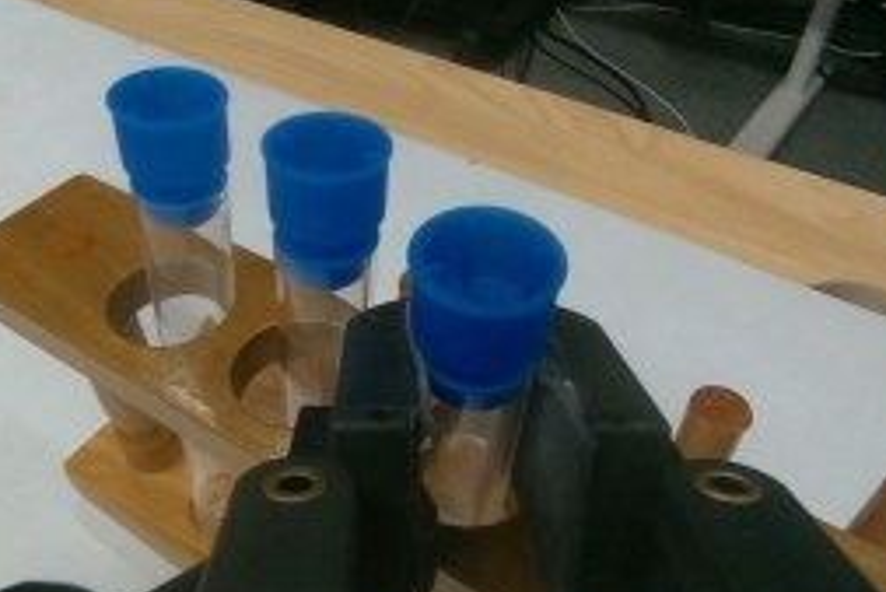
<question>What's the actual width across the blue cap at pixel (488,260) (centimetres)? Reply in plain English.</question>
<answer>The physical width of the blue cap at pixel (488,260) comes out to 1.3 cm.</answer>
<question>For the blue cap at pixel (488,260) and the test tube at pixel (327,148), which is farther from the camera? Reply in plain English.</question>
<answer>Between the test tube at pixel (327,148) and the blue cap at pixel (488,260), the one that lies farther from the camera is the test tube.</answer>
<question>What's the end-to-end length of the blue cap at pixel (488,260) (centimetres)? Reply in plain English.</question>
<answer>The physical length of the blue cap at pixel (488,260) comes to roughly 1.9 cm.</answer>
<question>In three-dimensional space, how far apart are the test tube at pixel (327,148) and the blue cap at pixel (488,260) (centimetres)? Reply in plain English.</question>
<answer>Measured in 3D, the distance from the test tube at pixel (327,148) to the blue cap at pixel (488,260) is 3.6 cm.</answer>
